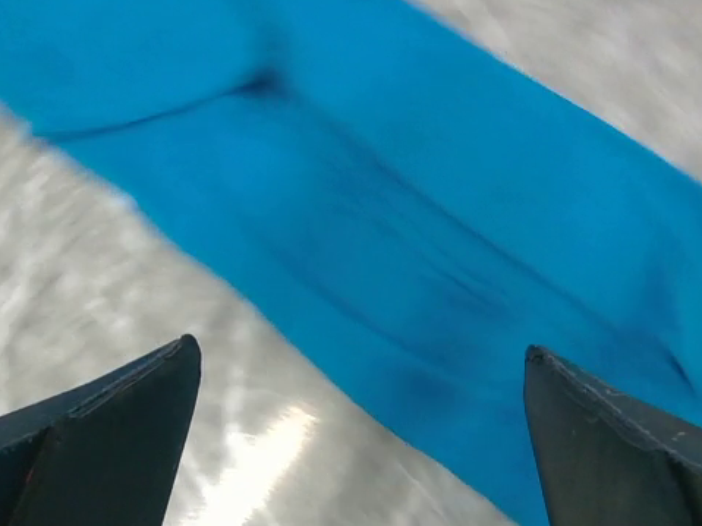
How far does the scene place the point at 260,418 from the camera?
31.6cm

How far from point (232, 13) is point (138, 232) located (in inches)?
6.18

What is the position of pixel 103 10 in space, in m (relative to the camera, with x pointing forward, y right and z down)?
(0.392, -0.163, -0.166)

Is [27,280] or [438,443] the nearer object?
[438,443]

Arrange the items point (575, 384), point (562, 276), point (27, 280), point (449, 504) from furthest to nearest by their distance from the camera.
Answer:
point (27, 280)
point (562, 276)
point (449, 504)
point (575, 384)

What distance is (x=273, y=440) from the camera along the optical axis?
0.312m

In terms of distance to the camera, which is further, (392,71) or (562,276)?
(392,71)

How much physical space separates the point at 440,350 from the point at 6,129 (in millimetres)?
307

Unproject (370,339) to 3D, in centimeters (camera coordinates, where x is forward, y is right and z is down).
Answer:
(31.9, 1.1, 4.3)

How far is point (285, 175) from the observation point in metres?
0.353

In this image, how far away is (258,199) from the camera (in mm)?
350

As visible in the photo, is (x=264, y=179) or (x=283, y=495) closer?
(x=283, y=495)

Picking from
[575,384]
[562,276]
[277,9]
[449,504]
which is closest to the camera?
[575,384]

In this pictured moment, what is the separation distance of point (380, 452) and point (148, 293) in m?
0.162

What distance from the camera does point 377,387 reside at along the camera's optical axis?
31.2 centimetres

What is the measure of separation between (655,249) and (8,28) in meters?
0.436

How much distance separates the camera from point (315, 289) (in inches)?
13.01

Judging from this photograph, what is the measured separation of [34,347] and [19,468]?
0.293 m

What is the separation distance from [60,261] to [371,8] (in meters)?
0.253

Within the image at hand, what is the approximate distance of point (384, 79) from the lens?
36.9 cm

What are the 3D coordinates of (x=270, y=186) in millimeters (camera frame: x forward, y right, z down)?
(352, -48, -46)

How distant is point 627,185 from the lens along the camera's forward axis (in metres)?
0.338

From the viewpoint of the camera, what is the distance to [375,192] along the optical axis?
13.66 inches
